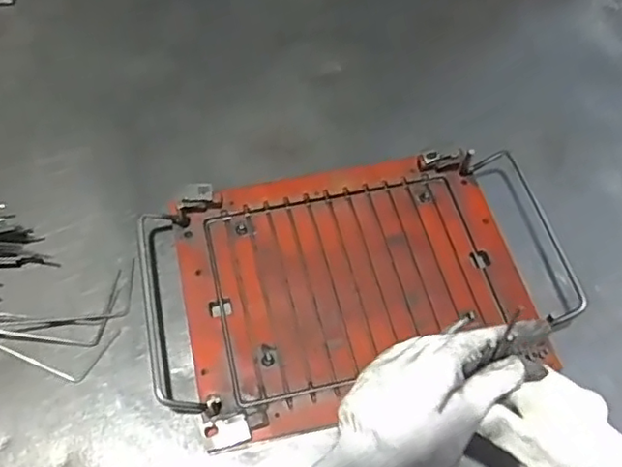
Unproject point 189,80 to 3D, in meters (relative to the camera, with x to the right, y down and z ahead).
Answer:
(-0.137, -0.171, 0.698)

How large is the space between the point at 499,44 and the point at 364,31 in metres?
0.159

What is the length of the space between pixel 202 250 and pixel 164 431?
16.3 centimetres

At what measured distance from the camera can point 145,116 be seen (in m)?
0.678

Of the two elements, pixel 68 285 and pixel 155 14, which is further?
pixel 155 14

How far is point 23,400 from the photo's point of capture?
510 millimetres

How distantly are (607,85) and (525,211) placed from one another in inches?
8.63

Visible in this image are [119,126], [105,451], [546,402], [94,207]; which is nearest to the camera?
[546,402]

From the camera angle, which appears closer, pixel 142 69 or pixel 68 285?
pixel 68 285

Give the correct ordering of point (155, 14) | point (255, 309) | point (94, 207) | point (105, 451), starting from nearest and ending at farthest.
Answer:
point (105, 451) → point (255, 309) → point (94, 207) → point (155, 14)

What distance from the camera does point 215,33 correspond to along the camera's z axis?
0.723m

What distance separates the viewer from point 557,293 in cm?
57.8

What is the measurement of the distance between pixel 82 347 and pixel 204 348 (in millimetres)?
106

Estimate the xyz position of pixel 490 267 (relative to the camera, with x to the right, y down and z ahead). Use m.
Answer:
(0.166, 0.031, 0.577)

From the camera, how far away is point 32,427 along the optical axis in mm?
500

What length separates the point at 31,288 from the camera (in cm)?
55.8

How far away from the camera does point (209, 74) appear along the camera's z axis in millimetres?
697

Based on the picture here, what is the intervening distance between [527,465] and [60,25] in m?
0.689

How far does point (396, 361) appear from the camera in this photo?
0.381 meters

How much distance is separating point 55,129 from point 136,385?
31.0cm

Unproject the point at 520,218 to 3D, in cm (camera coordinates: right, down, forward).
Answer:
(20.8, -1.4, 62.2)

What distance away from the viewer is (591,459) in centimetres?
39.4
